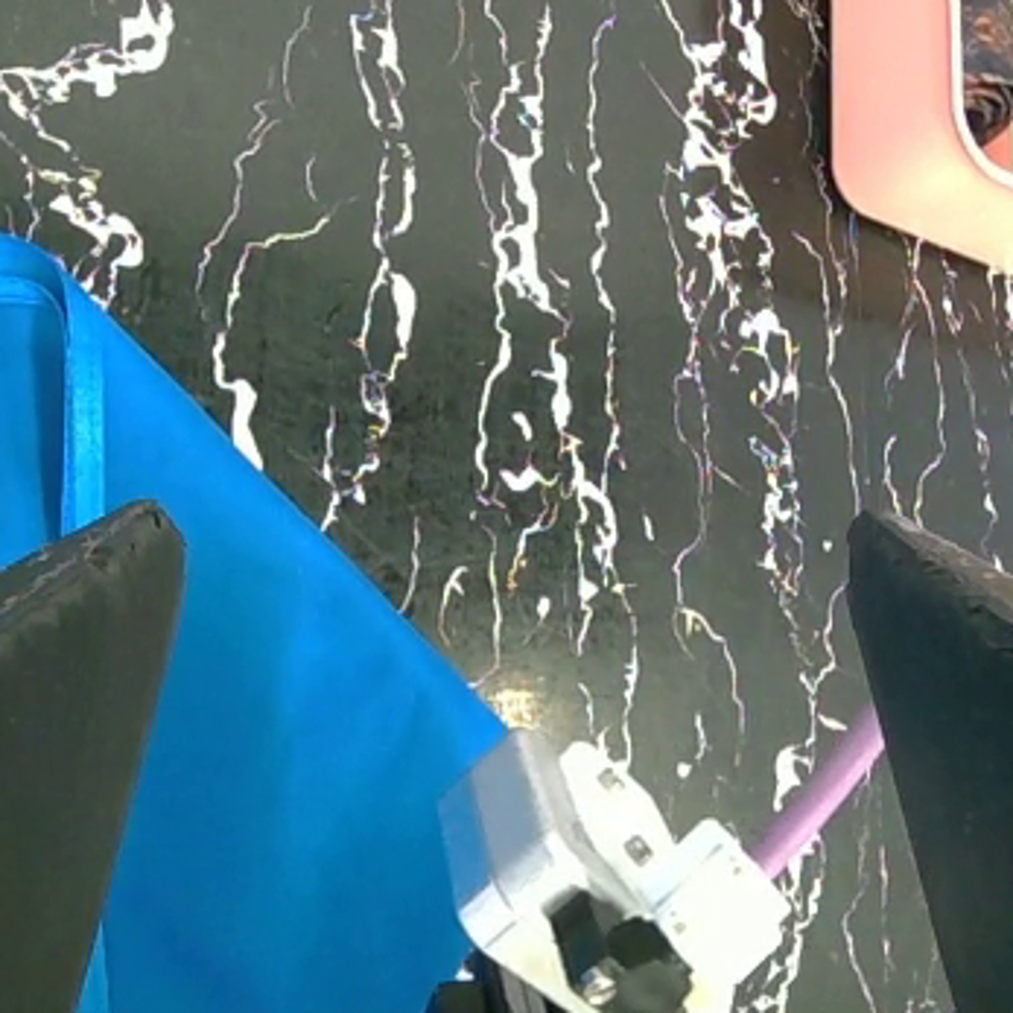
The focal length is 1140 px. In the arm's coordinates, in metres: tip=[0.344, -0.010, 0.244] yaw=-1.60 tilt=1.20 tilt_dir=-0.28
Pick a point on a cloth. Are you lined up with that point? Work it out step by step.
Cloth: at (994, 68)
Spot straight below the gripper: (103, 615)
Error right in the image ≈ 0.337 m
Error up in the image ≈ 0.252 m
Image right, in the arm's axes = (cos(yaw), sin(yaw)) = (cos(-1.60), sin(-1.60)) = (-0.029, -1.000)
Image up, in the arm's axes = (-sin(yaw), cos(yaw)) = (1.000, -0.029)
Move = error right × image right + error up × image up = 0.337 × (-0.029, -1.000) + 0.252 × (1.000, -0.029) = (0.242, -0.344) m
Goal = tip + move = (0.344, -0.010) + (0.242, -0.344) = (0.586, -0.354) m
Distance to move = √(0.242² + (-0.344)²) = 0.421 m
Lined up (within 0.02 m)? 0.421 ≥ 0.02, so no
